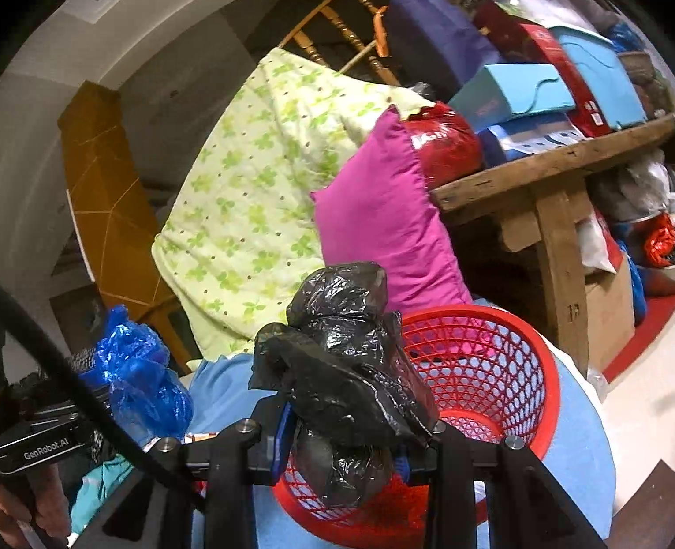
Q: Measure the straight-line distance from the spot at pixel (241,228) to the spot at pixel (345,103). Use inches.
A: 29.1
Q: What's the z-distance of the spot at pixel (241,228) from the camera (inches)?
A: 47.1
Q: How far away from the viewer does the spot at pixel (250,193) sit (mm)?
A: 1179
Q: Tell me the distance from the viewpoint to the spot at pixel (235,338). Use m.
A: 1.185
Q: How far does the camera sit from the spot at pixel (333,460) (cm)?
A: 8.7
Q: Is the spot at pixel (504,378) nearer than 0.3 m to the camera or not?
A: Yes.
